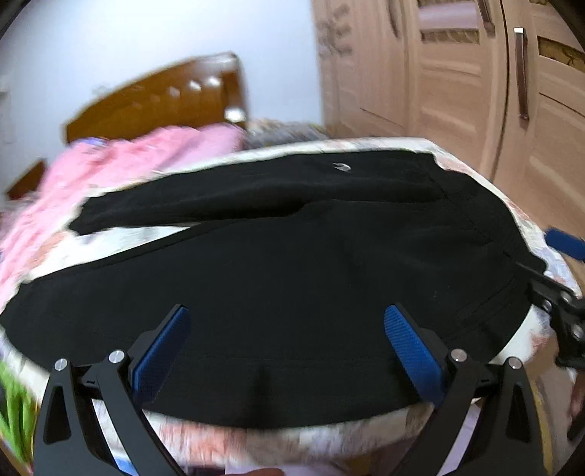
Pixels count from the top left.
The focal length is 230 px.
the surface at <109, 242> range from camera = 33.8 cm
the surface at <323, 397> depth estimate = 14.7 cm
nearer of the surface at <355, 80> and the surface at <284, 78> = the surface at <355, 80>
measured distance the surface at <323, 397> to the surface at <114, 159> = 155.0 cm
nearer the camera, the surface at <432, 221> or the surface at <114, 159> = the surface at <432, 221>
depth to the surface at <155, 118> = 139.5 cm
